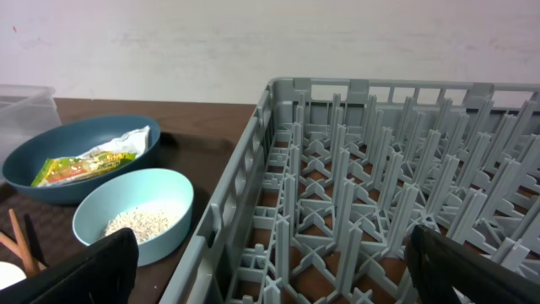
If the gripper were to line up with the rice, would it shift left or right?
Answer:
Left.
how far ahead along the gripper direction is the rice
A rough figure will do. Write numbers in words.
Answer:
One hundred eighty-seven millimetres.
